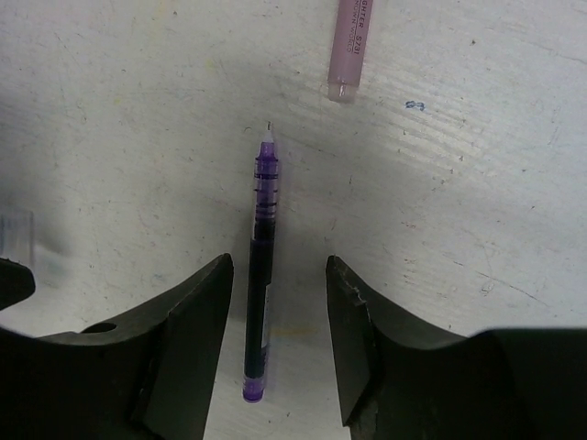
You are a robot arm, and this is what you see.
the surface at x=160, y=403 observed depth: 3 inches
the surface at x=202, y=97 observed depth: 6 inches
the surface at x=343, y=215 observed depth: 6 inches
